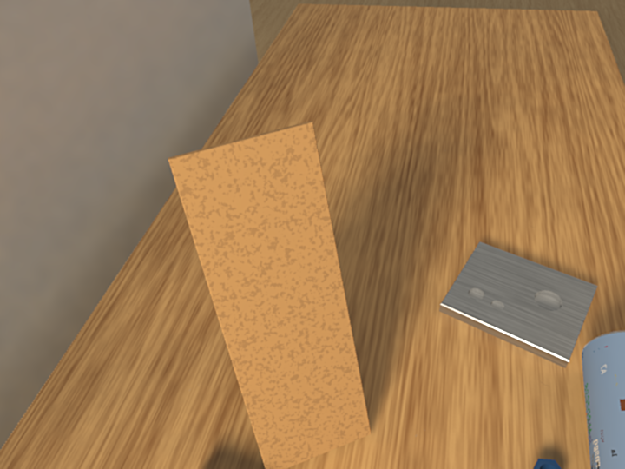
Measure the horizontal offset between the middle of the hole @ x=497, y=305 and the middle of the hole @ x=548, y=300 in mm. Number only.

47

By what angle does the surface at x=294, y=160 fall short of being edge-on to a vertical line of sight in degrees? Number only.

21

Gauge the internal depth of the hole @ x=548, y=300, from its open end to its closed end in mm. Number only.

6

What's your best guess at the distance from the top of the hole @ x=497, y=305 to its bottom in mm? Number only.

3

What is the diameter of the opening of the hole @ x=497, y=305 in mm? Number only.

12

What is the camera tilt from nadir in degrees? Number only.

46

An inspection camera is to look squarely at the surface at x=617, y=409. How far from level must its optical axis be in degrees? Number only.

46

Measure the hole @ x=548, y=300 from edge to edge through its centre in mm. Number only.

24

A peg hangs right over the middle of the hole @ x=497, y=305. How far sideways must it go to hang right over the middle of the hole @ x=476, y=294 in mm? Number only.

21

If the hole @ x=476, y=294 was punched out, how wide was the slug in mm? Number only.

15

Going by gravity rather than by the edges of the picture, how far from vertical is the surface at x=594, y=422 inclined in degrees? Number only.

10

